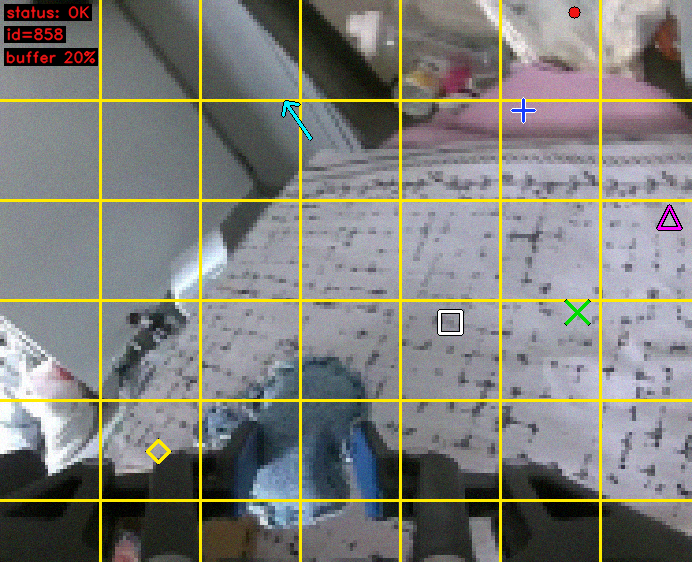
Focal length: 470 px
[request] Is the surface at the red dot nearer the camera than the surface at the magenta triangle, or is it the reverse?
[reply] The surface at the magenta triangle.
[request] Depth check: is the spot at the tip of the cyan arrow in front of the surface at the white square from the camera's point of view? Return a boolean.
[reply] False
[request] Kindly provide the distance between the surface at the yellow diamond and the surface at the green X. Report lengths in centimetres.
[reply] 37.2 centimetres.
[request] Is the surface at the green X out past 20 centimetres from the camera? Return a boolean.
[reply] True
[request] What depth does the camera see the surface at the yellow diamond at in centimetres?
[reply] 39.1 centimetres.
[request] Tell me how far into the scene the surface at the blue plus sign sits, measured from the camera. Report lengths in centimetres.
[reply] 47.3 centimetres.
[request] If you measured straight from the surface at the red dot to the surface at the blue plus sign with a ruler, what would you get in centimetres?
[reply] 19.0 centimetres.
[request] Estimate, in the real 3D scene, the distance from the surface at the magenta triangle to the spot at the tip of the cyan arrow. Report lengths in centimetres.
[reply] 116.0 centimetres.
